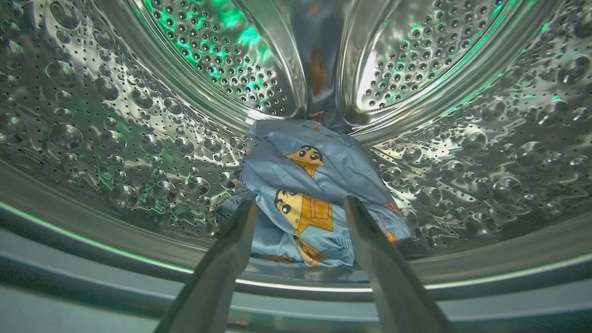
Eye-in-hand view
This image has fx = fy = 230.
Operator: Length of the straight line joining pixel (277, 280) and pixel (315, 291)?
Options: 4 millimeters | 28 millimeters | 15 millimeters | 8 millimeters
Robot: 28 millimeters
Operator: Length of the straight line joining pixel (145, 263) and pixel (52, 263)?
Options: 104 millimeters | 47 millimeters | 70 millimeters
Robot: 47 millimeters
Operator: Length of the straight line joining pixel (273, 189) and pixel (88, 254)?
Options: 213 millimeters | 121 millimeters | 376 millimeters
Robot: 121 millimeters
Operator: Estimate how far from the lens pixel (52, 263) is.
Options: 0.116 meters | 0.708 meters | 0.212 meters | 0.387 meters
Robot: 0.116 meters
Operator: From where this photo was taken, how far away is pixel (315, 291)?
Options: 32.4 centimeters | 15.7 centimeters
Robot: 15.7 centimeters
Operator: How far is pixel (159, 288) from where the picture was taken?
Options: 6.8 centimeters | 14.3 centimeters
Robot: 14.3 centimeters
